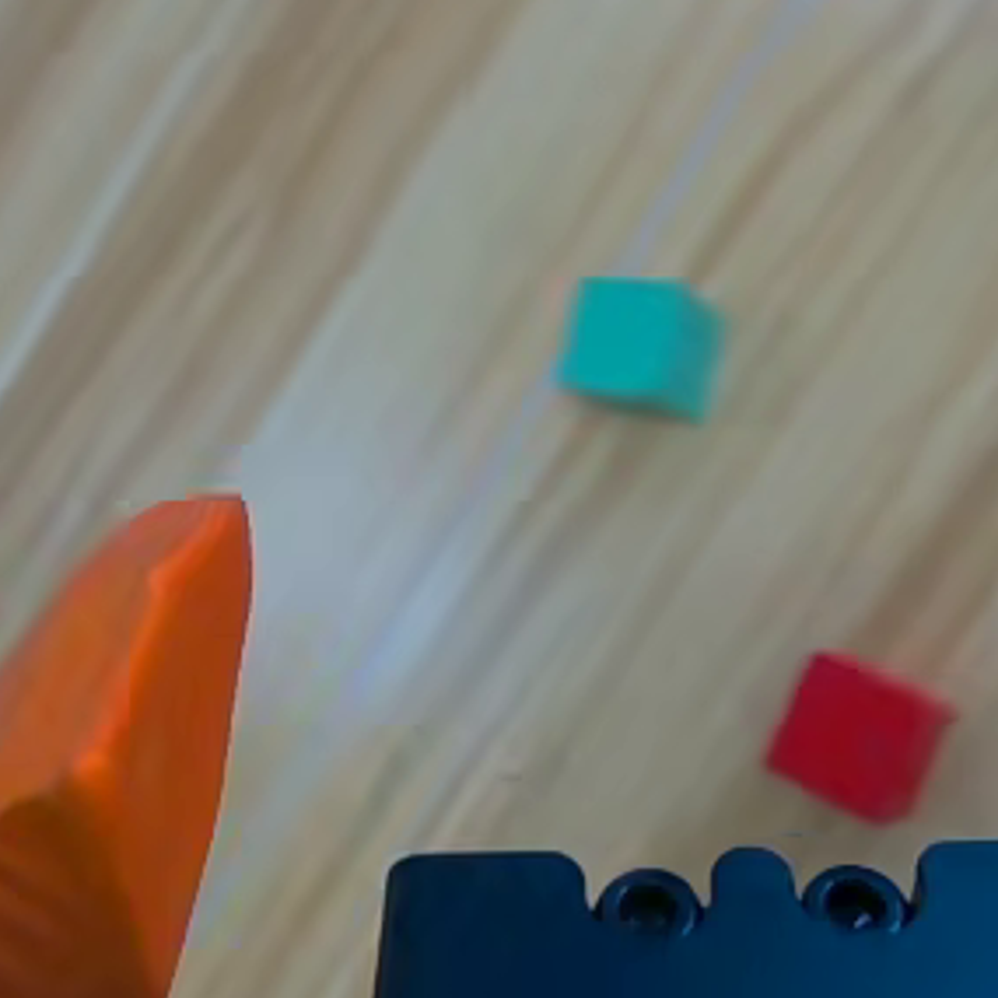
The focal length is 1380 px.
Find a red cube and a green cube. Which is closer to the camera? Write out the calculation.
Red cube: pixel (863, 733), depth ≈ 40.7 cm
Green cube: pixel (642, 337), depth ≈ 46.4 cm
Depths: 40.7 < 46.4
Closer to the camera: red cube
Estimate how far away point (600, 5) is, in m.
0.54
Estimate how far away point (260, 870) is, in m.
0.54
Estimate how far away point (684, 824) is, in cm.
46.9
